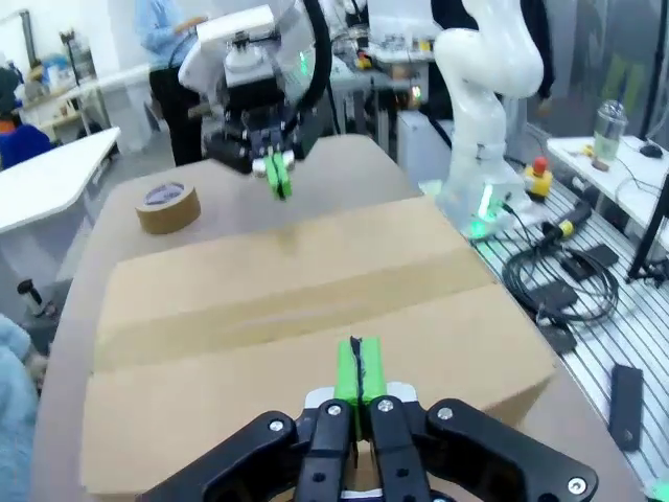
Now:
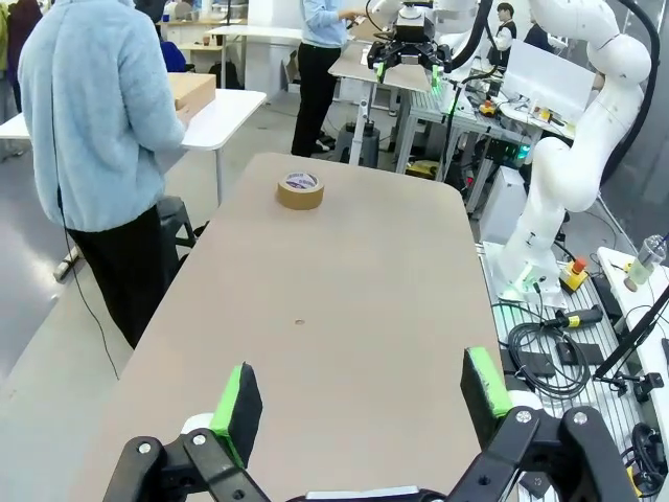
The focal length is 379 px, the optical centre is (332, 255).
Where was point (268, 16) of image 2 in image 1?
[114, 62]
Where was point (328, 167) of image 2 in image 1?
[196, 168]
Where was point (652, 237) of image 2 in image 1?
[605, 105]
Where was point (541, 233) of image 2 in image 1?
[490, 140]
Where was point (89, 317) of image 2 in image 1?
hidden
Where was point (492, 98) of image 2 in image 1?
[364, 49]
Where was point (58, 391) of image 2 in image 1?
out of view
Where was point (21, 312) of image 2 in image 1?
out of view
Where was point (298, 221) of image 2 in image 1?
[176, 245]
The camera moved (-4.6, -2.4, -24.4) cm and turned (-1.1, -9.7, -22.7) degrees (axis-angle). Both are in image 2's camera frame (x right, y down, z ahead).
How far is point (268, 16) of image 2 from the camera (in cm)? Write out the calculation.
Same point in image 1: (114, 62)
Lens distortion: too large to triangulate
Depth by eye ≈ 355.4 cm
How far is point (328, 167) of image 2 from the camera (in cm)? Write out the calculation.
Same point in image 1: (196, 168)
Lens distortion: too large to triangulate
Depth by eye ≈ 102.9 cm
